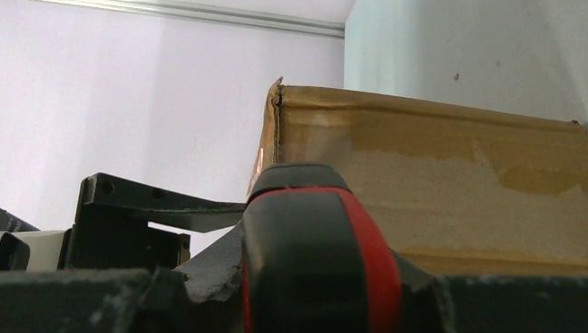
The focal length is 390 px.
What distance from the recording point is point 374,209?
0.702 feet

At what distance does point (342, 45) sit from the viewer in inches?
40.11

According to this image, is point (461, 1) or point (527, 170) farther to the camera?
point (461, 1)

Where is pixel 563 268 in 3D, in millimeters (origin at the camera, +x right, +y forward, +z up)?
(150, 210, -57)

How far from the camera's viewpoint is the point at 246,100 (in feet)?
3.104

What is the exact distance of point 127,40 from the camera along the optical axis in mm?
928

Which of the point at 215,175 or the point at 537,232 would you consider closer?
the point at 537,232

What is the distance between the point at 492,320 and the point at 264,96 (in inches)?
37.08

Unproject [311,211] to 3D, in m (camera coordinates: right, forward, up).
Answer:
(0.003, 0.075, -0.009)

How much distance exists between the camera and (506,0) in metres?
0.335

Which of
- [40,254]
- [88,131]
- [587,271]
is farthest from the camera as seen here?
[88,131]

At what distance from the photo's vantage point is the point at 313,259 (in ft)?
0.208

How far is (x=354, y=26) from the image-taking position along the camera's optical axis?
860mm

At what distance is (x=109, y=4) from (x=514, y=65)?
922 millimetres

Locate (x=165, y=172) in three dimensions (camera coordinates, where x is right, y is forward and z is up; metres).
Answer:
(-0.291, 0.882, -0.014)

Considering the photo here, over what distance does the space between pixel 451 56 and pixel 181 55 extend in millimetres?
704

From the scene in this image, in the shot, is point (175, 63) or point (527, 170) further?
point (175, 63)

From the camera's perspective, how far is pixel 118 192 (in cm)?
25.7

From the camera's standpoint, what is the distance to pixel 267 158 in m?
0.221

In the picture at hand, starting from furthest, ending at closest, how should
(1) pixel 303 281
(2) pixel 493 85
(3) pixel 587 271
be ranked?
(2) pixel 493 85, (3) pixel 587 271, (1) pixel 303 281

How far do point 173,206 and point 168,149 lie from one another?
664 mm

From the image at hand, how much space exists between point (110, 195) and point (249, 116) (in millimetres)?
699

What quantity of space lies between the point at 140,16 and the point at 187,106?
0.846 feet
